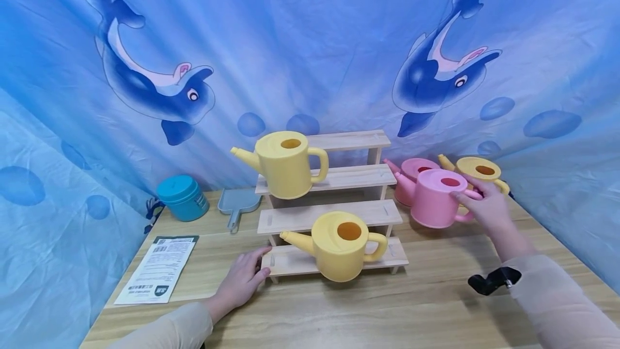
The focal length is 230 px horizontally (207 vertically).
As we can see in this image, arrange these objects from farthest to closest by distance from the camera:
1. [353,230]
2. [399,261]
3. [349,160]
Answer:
[349,160] → [399,261] → [353,230]

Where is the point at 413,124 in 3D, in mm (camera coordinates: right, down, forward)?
(259, -145, 595)

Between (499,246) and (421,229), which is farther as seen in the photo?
(421,229)

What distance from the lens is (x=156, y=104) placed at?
1.646 ft

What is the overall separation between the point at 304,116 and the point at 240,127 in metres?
0.164

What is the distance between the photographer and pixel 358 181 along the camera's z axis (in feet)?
1.563

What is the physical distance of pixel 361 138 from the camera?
501 mm

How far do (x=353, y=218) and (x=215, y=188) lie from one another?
52.2 centimetres

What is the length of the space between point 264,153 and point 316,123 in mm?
229

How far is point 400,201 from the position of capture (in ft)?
2.065

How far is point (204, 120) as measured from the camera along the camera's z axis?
54.1cm

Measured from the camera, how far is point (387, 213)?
1.564 feet

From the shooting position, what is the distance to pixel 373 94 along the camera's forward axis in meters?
0.512

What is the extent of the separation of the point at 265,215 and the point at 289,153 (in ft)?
0.590

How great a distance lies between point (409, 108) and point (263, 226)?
0.465 metres

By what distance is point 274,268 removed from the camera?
45.6 cm

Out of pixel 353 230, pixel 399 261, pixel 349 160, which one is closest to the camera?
pixel 353 230

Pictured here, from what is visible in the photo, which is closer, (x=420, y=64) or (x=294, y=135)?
(x=294, y=135)

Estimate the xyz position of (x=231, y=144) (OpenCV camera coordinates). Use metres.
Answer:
(-0.225, -0.089, 0.603)

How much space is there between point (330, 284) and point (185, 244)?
375 millimetres

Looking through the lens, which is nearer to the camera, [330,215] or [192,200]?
[330,215]

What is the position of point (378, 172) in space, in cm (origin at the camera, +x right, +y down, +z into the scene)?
(13.9, -0.3, 49.2)

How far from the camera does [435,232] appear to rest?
55.2 centimetres
